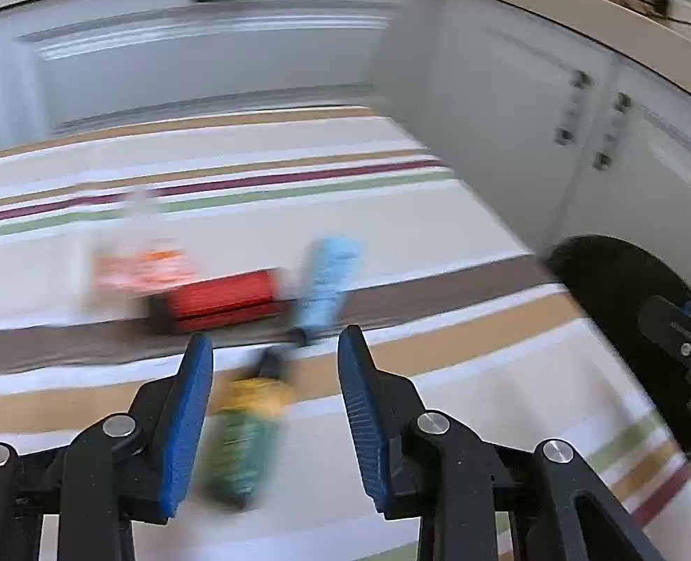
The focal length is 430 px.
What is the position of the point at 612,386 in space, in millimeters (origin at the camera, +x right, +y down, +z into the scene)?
(158, 64, 209)

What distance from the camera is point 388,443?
83mm

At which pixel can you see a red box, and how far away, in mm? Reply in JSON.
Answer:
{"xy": [224, 300], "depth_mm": 195}

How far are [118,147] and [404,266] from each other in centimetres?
26.2

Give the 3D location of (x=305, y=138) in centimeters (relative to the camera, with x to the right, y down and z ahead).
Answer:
(-3.3, -12.6, 36.4)

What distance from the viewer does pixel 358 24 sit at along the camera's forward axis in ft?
2.197

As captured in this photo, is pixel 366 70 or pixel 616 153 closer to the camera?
pixel 616 153

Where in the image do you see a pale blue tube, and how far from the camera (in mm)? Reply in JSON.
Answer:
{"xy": [327, 283], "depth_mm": 223}

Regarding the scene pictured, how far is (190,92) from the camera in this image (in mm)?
624

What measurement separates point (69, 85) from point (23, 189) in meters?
0.381

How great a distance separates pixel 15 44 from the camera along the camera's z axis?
41.7cm

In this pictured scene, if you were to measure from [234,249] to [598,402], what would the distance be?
23.2 cm

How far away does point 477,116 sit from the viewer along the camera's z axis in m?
0.729

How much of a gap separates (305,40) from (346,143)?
41.1 cm

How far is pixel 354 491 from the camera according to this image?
0.160 meters

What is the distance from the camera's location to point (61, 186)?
0.895ft

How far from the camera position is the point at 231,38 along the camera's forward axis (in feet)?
1.931

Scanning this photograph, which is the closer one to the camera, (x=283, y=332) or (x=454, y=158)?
(x=283, y=332)

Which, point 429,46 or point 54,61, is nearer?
point 54,61
